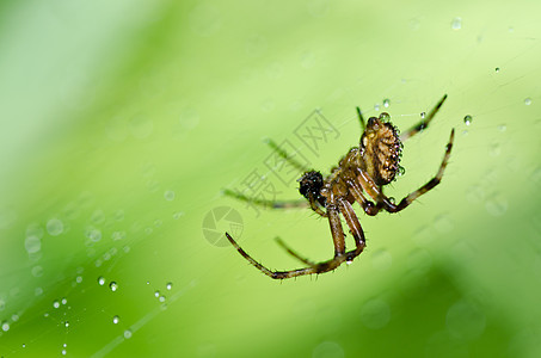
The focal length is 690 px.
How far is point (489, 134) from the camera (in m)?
0.05
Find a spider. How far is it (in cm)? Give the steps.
Location: (349, 190)
Endpoints: (258, 269), (444, 99)
Span in the image = sqrt((444 - 258)**2 + (269 - 99)**2) = 252 px
Real span ~ 1.7 cm
Depth = focal length * real span / span in the image = 690 * 1.7 / 252 = 4.7 cm
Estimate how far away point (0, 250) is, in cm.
4.0
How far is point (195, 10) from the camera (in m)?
0.04
